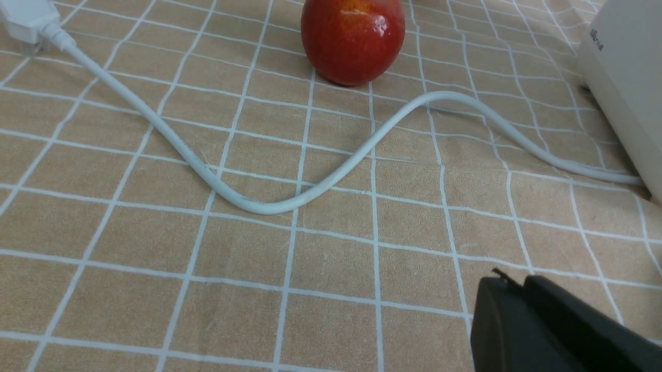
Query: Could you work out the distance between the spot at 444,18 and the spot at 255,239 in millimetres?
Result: Roughly 358 millimetres.
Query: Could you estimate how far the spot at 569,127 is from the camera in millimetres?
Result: Roughly 392 millimetres.
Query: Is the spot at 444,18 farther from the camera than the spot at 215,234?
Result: Yes.
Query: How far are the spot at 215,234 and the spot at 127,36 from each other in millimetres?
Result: Roughly 188 millimetres.
